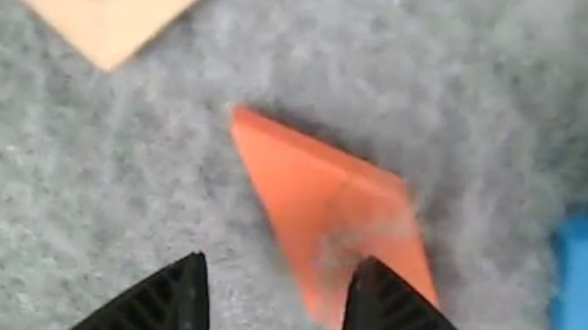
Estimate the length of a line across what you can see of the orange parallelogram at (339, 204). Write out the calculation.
Real span ≈ 2.5 cm
Edge pixels: (275, 232), (400, 178)
Span in the image = √((400 - 275)² + (232 - 178)²) = 136 px
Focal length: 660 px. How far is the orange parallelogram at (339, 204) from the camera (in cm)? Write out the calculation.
Depth = focal length × real span / span in the image = 660 × 2.5 / 136 = 12.1 cm
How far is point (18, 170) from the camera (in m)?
0.133
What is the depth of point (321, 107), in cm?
11.9
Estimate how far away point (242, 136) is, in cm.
11.4
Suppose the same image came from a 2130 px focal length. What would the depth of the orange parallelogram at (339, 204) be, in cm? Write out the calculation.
Depth = focal length × real span / span in the image = 2130 × 2.5 / 136 = 39.2 cm
